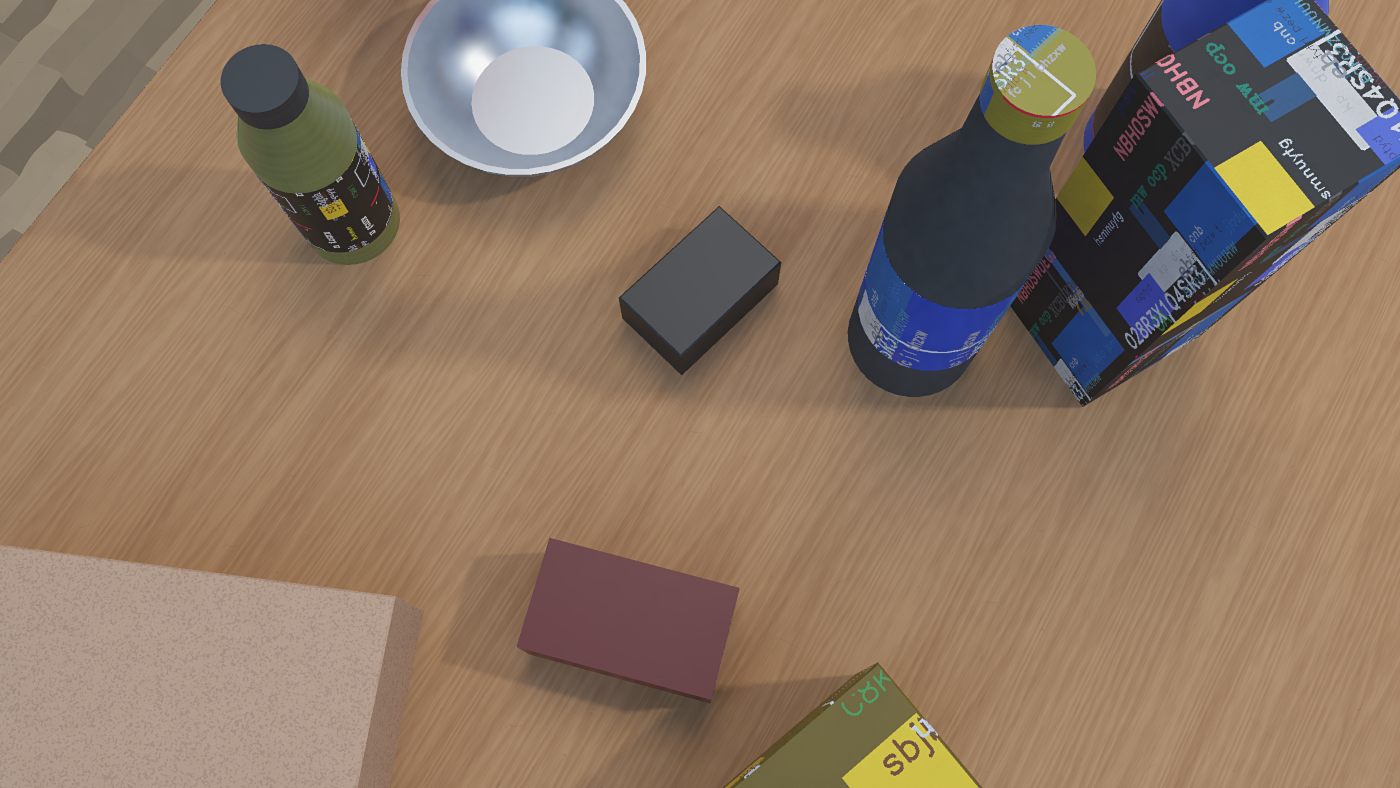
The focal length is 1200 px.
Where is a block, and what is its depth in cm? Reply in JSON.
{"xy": [629, 620], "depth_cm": 49.5}
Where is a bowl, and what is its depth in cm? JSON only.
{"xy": [523, 80], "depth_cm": 60.5}
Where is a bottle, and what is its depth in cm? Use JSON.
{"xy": [309, 156], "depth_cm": 48.9}
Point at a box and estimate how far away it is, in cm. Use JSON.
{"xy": [1206, 189], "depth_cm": 39.2}
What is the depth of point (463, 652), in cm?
52.8
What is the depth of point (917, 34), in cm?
61.8
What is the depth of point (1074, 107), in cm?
34.5
